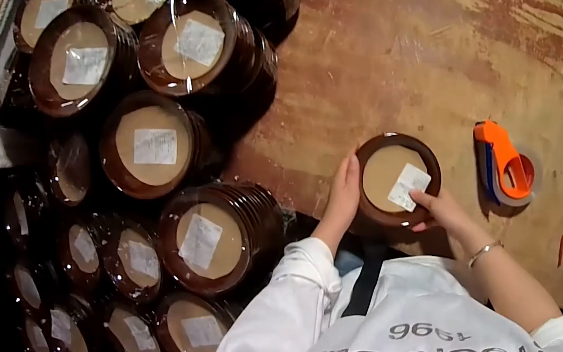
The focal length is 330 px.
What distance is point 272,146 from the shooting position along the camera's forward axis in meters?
0.615

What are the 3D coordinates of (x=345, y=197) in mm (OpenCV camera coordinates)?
(91, 31, 458)

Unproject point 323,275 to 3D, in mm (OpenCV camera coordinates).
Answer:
(50, 123, 389)

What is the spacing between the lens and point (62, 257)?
536 mm

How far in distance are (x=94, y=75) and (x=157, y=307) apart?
34.6cm

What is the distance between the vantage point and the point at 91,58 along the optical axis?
1.185 feet

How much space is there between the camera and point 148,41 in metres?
0.391

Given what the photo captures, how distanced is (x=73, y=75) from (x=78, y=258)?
0.359 m

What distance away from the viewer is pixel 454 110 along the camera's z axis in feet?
1.715

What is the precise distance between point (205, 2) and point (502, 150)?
0.510 meters

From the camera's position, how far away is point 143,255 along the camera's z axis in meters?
0.493

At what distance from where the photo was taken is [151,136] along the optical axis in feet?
1.477

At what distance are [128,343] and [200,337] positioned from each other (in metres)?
0.185

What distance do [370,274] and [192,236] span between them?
27.5 cm

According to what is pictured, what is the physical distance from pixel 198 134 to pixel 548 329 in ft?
1.634

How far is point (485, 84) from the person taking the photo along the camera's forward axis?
0.501 m

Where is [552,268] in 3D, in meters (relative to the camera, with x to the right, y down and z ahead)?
(0.545, 0.185, 0.474)

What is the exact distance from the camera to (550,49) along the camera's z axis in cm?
45.7
